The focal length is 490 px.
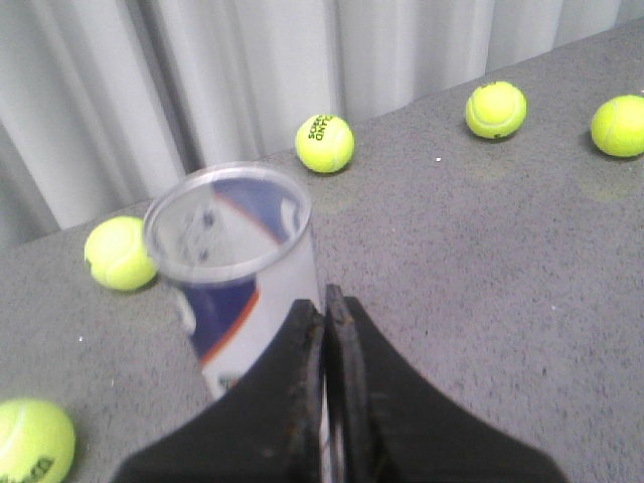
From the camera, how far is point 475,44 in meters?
0.69

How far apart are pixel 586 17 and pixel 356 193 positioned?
0.52 meters

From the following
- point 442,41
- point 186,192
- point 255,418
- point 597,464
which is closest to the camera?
point 255,418

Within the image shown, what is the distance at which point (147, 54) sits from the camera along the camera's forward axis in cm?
51.3

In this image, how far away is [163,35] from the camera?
0.50 meters

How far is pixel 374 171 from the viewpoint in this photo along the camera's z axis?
58.4 centimetres

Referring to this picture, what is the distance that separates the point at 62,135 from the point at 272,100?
0.776 ft

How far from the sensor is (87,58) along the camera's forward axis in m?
0.49

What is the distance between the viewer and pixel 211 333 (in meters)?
0.23

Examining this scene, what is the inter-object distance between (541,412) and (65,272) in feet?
1.49

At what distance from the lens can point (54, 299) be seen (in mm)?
482

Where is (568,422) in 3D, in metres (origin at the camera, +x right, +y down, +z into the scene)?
(0.168, 0.139, 0.342)

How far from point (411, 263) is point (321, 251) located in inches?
3.51

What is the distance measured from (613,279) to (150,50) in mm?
493

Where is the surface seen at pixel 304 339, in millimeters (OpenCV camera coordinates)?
(-4, 24, 98)

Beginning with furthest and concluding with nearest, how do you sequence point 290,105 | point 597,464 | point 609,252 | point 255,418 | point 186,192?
point 290,105 > point 609,252 > point 597,464 > point 186,192 > point 255,418

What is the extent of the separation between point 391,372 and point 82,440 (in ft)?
1.21

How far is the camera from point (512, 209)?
0.51 m

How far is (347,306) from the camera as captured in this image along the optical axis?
11.5 centimetres

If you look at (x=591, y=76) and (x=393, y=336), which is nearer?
(x=393, y=336)

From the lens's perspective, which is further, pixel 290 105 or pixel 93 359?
pixel 290 105

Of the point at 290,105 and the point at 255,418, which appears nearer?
the point at 255,418

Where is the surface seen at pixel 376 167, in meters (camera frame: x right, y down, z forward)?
(0.065, -0.062, 0.591)
